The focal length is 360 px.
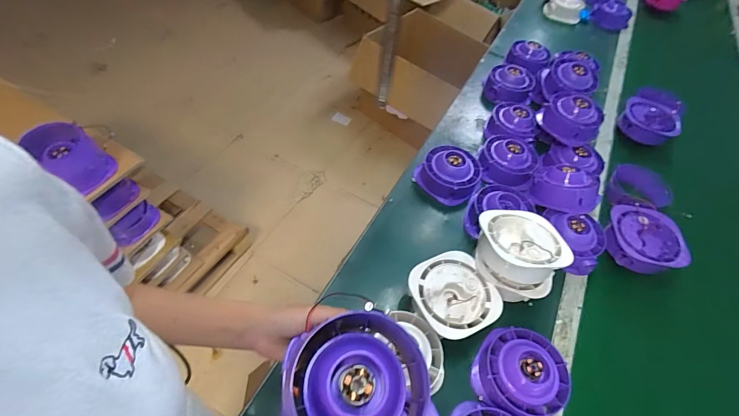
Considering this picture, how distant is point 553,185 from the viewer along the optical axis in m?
0.75

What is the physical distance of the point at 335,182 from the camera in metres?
1.74

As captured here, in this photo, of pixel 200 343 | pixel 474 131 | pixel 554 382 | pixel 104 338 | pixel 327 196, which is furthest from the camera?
pixel 327 196

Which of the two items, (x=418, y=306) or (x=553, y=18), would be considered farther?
(x=553, y=18)

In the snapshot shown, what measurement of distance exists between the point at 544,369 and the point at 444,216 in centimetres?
34.9

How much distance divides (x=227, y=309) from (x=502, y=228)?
1.595 feet

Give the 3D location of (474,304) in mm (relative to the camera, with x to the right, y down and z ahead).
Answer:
(182, 166, 619)

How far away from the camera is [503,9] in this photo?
97.44 inches

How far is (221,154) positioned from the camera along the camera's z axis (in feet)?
6.39

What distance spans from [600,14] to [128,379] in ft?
5.71

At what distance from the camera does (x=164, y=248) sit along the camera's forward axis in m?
1.11

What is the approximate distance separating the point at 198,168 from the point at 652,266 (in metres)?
1.94

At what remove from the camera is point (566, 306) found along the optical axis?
67.9 cm

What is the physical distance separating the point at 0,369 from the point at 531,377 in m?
0.59

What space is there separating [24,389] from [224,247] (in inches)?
49.05

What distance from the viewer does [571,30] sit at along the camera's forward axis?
1363 millimetres

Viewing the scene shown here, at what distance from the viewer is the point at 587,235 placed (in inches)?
27.85

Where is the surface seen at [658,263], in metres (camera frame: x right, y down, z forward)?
(0.554, 0.106, 0.687)

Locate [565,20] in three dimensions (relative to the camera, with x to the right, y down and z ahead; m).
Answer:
(0.742, -0.710, 1.355)

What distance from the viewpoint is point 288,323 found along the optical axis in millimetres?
383

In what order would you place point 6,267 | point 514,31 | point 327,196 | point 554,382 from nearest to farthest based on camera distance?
point 6,267
point 554,382
point 514,31
point 327,196

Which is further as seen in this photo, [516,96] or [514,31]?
[514,31]
